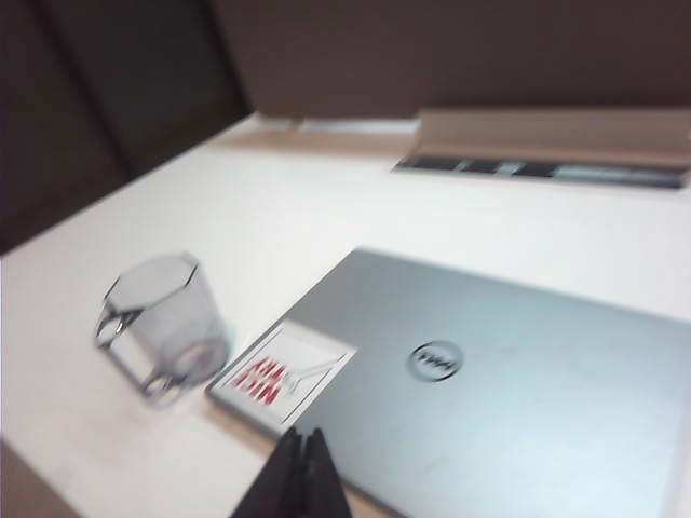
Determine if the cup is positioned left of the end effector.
yes
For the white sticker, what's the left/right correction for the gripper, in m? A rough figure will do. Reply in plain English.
0.05 m left to line up with the white sticker.
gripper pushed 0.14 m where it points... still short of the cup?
yes
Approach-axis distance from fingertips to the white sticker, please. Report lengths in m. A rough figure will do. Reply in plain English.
0.24 m ahead.
